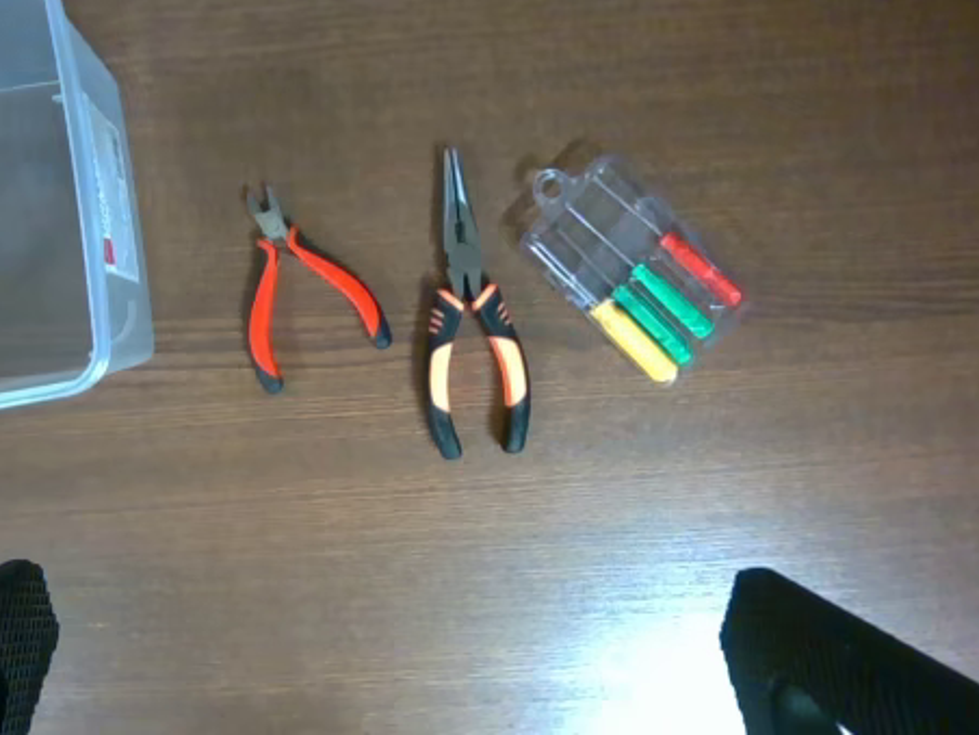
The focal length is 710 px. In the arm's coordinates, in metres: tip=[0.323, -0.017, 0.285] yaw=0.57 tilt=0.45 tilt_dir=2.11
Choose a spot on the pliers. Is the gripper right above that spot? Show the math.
Pliers: at (473, 289)
Going straight down, the gripper lands at: (383, 418)
Offset right in the picture: about 0.048 m
Offset up in the picture: about 0.071 m
Picture right, in the arm's axes = (cos(yaw), sin(yaw)) = (cos(0.57), sin(0.57)) = (0.842, 0.540)
Picture up, in the arm's axes = (-sin(yaw), cos(yaw)) = (-0.540, 0.842)
Move = offset right * picture right + offset up * picture up = 0.048 * (0.842, 0.540) + 0.071 * (-0.540, 0.842) = (0.002, 0.086) m
Target = tip + move = (0.323, -0.017) + (0.002, 0.086) = (0.325, 0.069) m
Length of the move = sqrt(0.002^2 + 0.086^2) = 0.086 m
Lined up (within 0.02 m)? 0.086 >= 0.02, so no
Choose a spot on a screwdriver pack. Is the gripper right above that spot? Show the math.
Screwdriver pack: at (622, 259)
Going straight down, the gripper lands at: (383, 418)
Offset right in the picture: about 0.132 m
Offset up in the picture: about 0.089 m
Picture right, in the arm's axes = (cos(yaw), sin(yaw)) = (cos(0.57), sin(0.57)) = (0.842, 0.540)
Picture up, in the arm's axes = (-sin(yaw), cos(yaw)) = (-0.540, 0.842)
Move = offset right * picture right + offset up * picture up = 0.132 * (0.842, 0.540) + 0.089 * (-0.540, 0.842) = (0.063, 0.146) m
Target = tip + move = (0.323, -0.017) + (0.063, 0.146) = (0.386, 0.129) m
Length of the move = sqrt(0.063^2 + 0.146^2) = 0.159 m
Lined up (within 0.02 m)? 0.159 >= 0.02, so no
